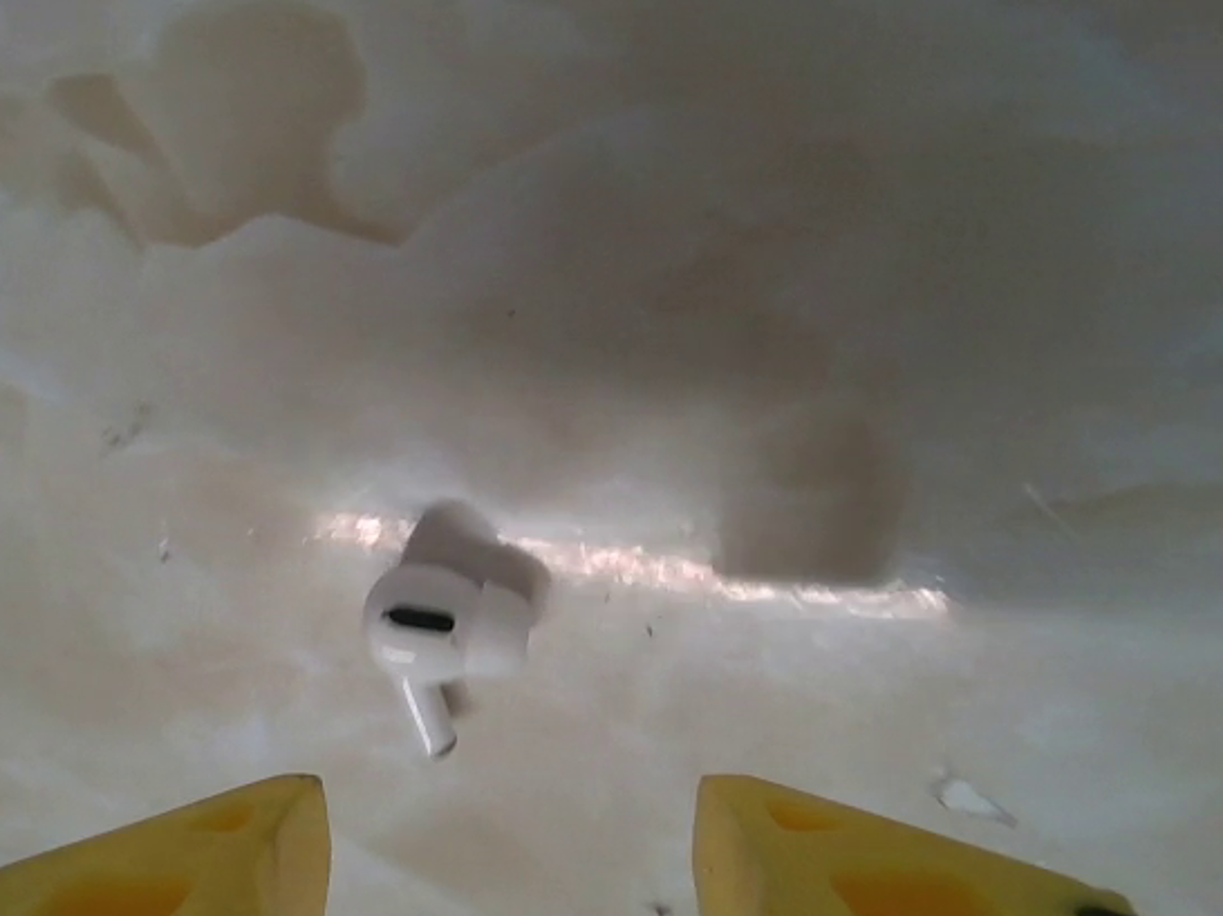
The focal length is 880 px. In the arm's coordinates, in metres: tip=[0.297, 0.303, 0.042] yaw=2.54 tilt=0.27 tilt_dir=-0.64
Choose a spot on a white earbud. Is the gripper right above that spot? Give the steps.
White earbud: pixel (446, 619)
Where the gripper would land: (574, 640)
Error right in the picture ~ -0.016 m
Error up in the picture ~ 0.004 m
Picture right, in the arm's axes = (cos(yaw), sin(yaw)) = (cos(2.54), sin(2.54)) = (-0.824, 0.566)
Picture up, in the arm's axes = (-sin(yaw), cos(yaw)) = (-0.566, -0.824)
Move = error right * picture right + error up * picture up = -0.016 * (-0.824, 0.566) + 0.004 * (-0.566, -0.824) = (0.011, -0.012) m
Goal = tip + move = (0.297, 0.303) + (0.011, -0.012) = (0.308, 0.291) m
Length of the move = sqrt(0.011**2 + (-0.012)**2) = 0.016 m
Lined up (within 0.02 m)? 0.016 < 0.02, so yes
